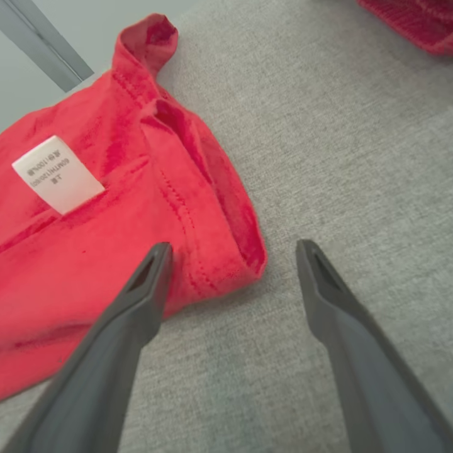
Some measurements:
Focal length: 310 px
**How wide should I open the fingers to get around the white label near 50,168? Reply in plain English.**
In reality, the white label near 50,168 is 3 cm wide.

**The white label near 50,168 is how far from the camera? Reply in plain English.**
From where the picture was taken, the white label near 50,168 is about 14 cm away.

